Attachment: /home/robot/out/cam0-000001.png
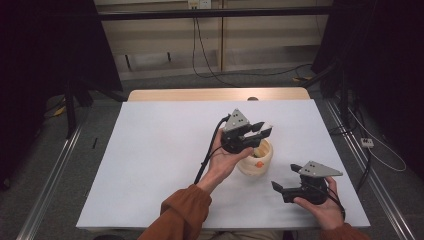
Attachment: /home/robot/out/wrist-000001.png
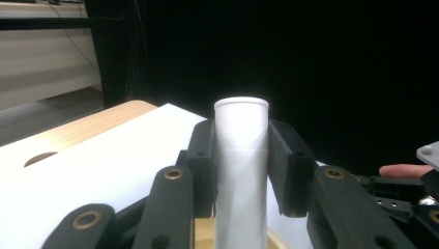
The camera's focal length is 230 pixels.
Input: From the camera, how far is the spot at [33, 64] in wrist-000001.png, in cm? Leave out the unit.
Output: 121.8
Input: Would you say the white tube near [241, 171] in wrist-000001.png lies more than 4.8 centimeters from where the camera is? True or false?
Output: True
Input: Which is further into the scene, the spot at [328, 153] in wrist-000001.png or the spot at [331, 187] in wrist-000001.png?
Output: spot at [328, 153] in wrist-000001.png
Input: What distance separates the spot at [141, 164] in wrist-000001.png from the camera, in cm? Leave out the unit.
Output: 32.7
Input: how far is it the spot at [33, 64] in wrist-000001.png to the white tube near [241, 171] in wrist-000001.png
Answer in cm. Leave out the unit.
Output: 156.3
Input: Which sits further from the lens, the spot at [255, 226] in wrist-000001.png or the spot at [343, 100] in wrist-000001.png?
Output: spot at [343, 100] in wrist-000001.png
